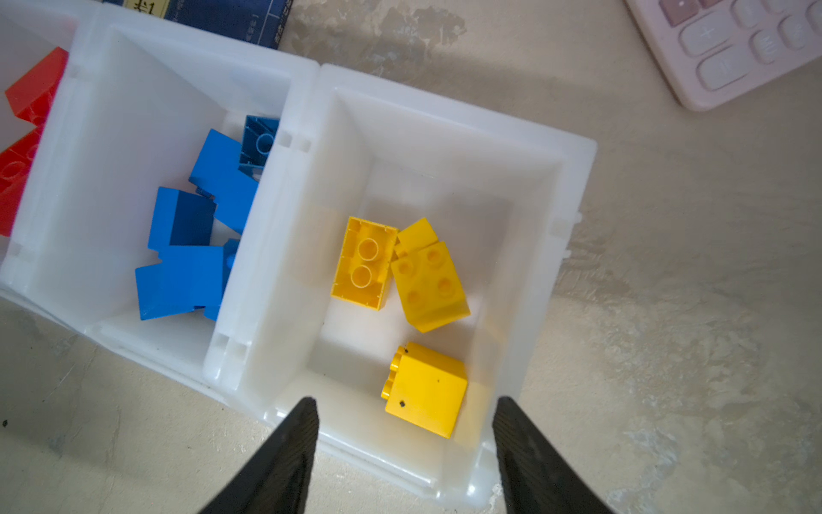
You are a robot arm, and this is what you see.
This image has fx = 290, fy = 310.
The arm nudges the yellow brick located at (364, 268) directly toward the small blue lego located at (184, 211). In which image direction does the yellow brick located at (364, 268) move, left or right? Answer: left
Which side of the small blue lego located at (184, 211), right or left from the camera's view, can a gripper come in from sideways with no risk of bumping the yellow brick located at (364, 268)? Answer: left
